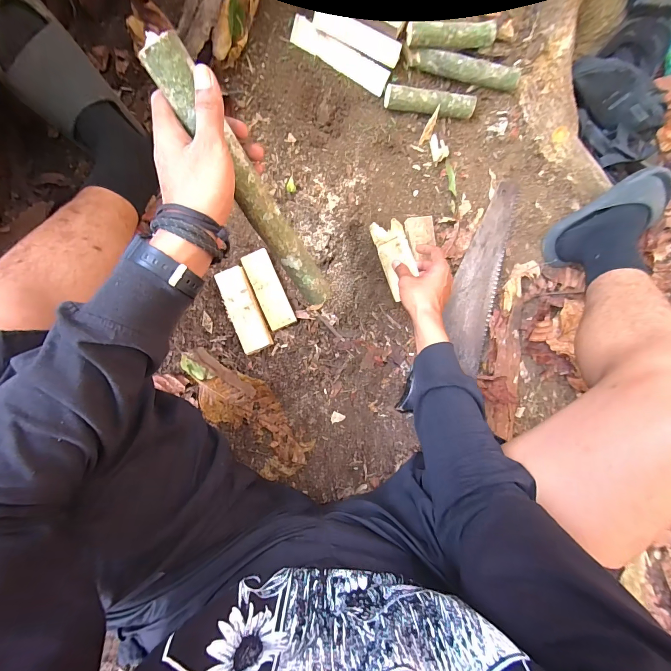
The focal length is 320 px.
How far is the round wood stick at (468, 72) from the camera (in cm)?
60.5
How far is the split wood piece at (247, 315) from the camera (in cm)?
59.9
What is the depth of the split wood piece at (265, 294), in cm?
60.9
